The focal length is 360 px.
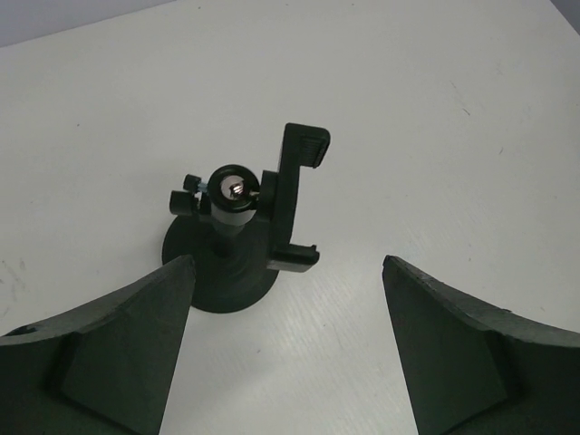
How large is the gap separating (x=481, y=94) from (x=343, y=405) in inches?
16.94

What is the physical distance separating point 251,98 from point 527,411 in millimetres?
394

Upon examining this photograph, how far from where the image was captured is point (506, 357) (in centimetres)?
6.4

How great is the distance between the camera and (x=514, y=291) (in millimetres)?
399

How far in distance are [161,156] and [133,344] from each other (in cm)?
30.0

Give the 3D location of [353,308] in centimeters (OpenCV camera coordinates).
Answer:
(6.1, 8.6, 35.6)

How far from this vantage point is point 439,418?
0.093 metres

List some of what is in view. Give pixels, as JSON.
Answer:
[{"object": "phone stand", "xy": [240, 231]}]

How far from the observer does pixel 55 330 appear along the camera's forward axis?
0.242ft

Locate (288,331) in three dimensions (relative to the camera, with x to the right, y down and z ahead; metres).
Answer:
(-0.004, 0.102, 0.337)

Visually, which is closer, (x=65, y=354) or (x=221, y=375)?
(x=65, y=354)

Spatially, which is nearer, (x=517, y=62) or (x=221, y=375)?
(x=221, y=375)

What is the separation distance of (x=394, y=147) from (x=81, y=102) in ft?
1.136

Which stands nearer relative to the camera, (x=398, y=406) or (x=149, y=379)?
(x=149, y=379)

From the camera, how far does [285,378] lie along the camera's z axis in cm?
32.4

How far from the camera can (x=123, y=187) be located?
345 mm

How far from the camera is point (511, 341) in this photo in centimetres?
6.3

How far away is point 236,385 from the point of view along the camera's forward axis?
0.314 m
